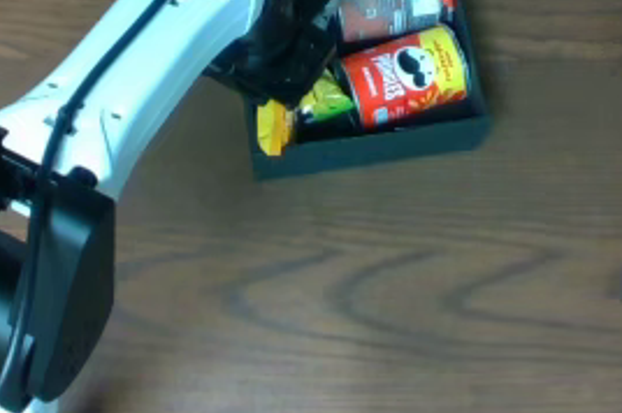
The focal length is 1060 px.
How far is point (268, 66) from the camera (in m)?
0.74
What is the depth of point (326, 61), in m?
0.76
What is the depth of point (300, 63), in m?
0.76
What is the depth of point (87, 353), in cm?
53.5
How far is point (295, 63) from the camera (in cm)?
75.9
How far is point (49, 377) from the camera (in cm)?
49.1
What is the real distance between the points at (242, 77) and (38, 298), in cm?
31.3
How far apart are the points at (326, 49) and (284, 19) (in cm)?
7.7
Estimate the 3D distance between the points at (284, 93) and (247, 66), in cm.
3.5
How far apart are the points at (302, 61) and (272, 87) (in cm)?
2.9
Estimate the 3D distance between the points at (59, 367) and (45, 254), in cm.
7.0
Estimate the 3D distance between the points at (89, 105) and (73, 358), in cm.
12.5
